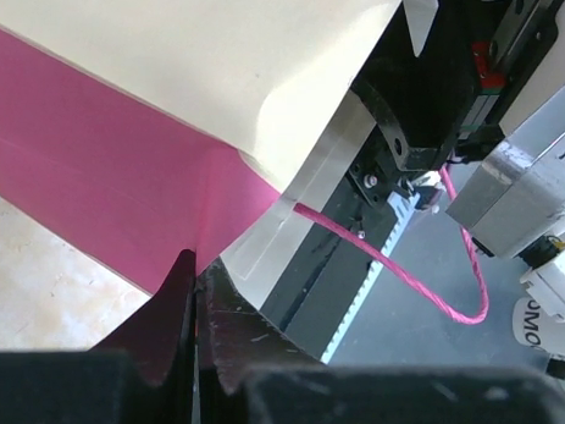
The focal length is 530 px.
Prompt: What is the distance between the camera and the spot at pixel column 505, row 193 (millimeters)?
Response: approx. 153 millimeters

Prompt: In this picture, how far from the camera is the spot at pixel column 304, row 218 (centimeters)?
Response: approx. 47.7 centimeters

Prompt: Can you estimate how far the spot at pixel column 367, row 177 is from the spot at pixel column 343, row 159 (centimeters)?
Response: approx. 3.9 centimeters

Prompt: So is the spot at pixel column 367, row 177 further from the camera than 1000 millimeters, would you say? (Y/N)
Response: N

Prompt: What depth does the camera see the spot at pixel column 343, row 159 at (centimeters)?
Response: approx. 51.5 centimeters

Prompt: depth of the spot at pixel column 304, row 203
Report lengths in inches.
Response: approx. 18.7 inches

